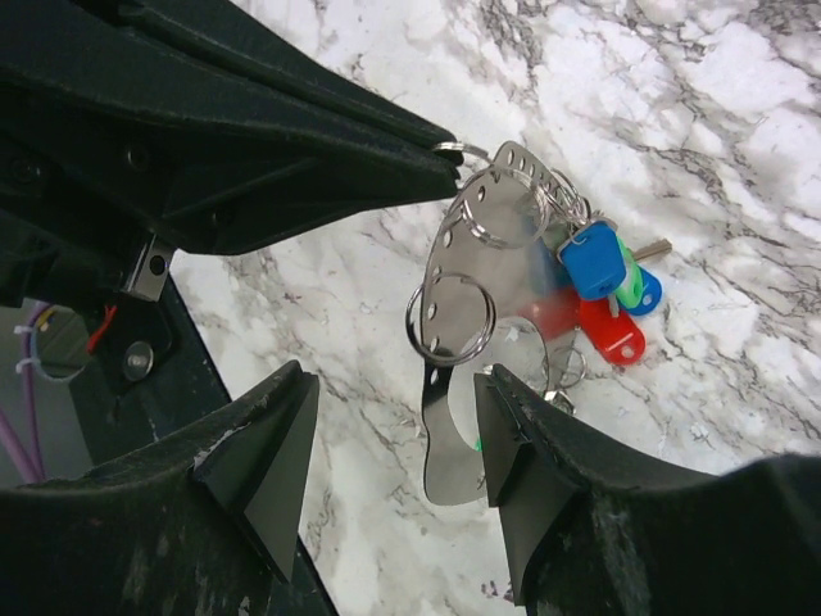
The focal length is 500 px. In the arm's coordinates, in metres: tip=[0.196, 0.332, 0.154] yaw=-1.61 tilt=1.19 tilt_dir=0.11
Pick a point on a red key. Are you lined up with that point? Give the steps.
Red key: pixel (617, 339)
Going straight down, the gripper lands at: (499, 414)
Error right in the picture ≈ 0.064 m
Error up in the picture ≈ 0.031 m
Picture right, in the arm's axes = (cos(yaw), sin(yaw)) = (cos(-1.61), sin(-1.61)) = (-0.039, -0.999)
Picture up, in the arm's axes = (-sin(yaw), cos(yaw)) = (0.999, -0.039)
Move = error right × picture right + error up × picture up = 0.064 × (-0.039, -0.999) + 0.031 × (0.999, -0.039) = (0.028, -0.065) m
Target = tip + move = (0.196, 0.332) + (0.028, -0.065) = (0.224, 0.267) m
Length of the move = √(0.028² + (-0.065)²) = 0.071 m
Lined up (within 0.02 m)? 0.071 ≥ 0.02, so no
